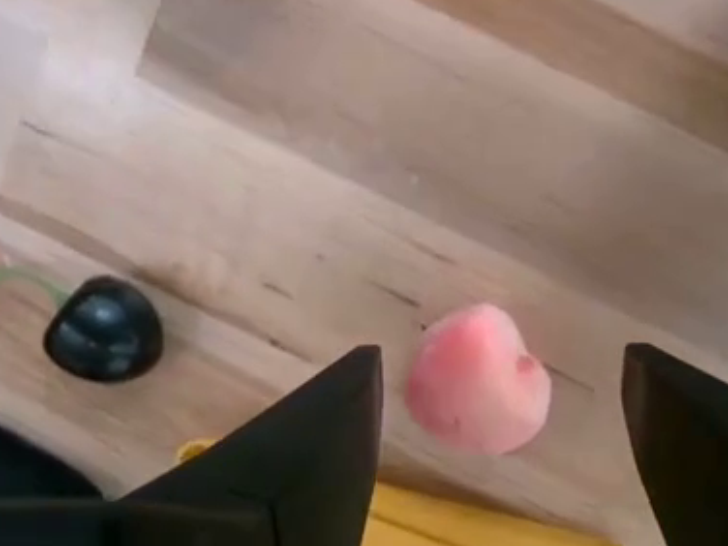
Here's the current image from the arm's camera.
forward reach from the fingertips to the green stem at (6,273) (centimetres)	5.3
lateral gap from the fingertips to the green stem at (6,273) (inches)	4.9 left
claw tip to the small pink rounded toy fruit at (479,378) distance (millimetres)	27
